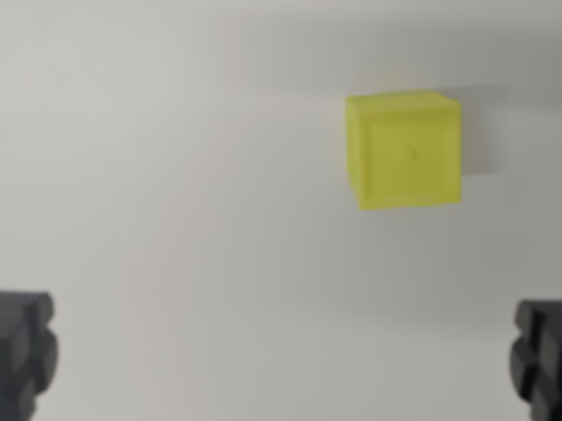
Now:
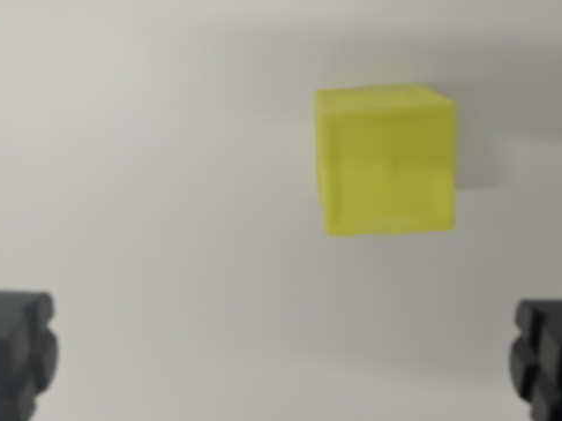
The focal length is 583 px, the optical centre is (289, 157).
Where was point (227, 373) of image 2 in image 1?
[274, 335]
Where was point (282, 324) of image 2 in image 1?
[319, 292]
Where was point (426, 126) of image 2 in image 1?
[437, 123]
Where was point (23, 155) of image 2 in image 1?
[109, 154]
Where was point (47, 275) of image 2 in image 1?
[126, 253]
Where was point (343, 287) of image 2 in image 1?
[370, 260]
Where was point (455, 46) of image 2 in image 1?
[458, 61]
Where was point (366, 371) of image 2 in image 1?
[389, 332]
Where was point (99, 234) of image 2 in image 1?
[170, 219]
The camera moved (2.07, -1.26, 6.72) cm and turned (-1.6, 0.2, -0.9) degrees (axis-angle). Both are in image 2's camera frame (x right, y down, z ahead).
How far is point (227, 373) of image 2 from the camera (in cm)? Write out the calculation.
In image 1: (274, 335)
Lens distortion: small
With the camera's turn undone = (274, 335) rotated by (1.6, -0.2, 0.9) degrees = (269, 317)
Parallax in y = 317 - 373 = -56 px
Pixels from centre = 317 - 157 = 160 px
Depth = (focal length · move down - pixels from centre · move ahead) / parallax = (583 · (-1.26) - 160 · 6.72) / (-56) = (-734.58 - 1075.2) / (-56) = -1809.78 / (-56) = 32.3 cm
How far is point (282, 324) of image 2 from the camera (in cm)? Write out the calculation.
In image 1: (319, 292)
Lens distortion: small
With the camera's turn undone = (319, 292) rotated by (1.6, -0.2, 0.9) degrees = (315, 275)
Parallax in y = 275 - 324 = -49 px
Pixels from centre = 275 - 157 = 118 px
Depth = (focal length · move down - pixels from centre · move ahead) / parallax = (583 · (-1.26) - 118 · 6.72) / (-49) = (-734.58 - 792.96) / (-49) = -1527.54 / (-49) = 31.2 cm
